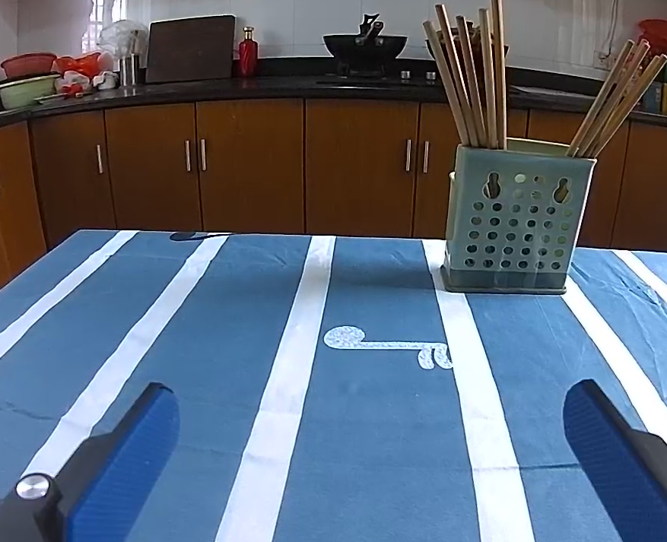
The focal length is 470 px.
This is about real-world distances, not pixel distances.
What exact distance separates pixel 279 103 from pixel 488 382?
4.461 ft

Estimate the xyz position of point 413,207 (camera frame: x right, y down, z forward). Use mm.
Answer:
(277, -223, 1605)

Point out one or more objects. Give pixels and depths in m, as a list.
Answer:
- blue-and-white striped tablecloth (253, 447): 0.264 m
- dark wok (364, 45): 1.522 m
- green perforated holder (515, 232): 0.418 m

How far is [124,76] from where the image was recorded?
6.276 feet

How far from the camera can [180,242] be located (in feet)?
1.81

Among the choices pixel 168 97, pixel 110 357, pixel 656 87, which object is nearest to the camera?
pixel 110 357

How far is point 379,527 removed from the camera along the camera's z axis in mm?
212

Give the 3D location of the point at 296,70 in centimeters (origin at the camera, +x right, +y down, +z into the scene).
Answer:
(-17.8, -88.9, 194.4)

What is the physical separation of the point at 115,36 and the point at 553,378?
228.7 centimetres

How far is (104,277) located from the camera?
0.47 meters

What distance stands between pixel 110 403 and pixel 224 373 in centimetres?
8.8

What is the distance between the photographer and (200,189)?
5.326 ft

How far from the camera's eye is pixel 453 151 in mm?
1512

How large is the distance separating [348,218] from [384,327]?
1.27 meters

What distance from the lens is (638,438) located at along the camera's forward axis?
77 millimetres

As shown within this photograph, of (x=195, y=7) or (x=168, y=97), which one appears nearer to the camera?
(x=168, y=97)

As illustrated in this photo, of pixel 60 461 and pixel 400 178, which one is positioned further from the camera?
pixel 400 178

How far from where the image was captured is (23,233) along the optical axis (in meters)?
1.60
